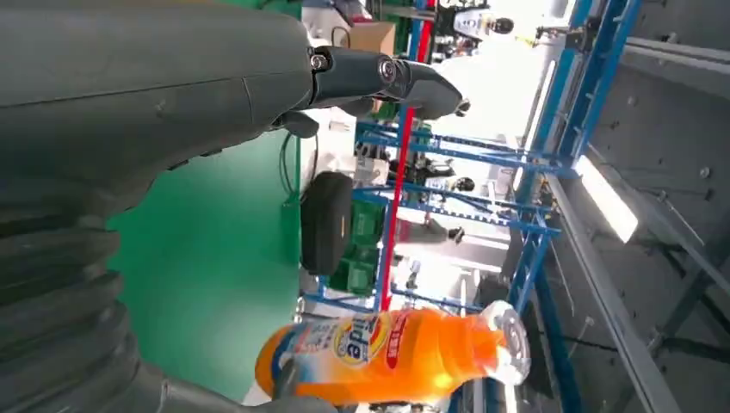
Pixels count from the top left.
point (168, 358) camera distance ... 21.6 in
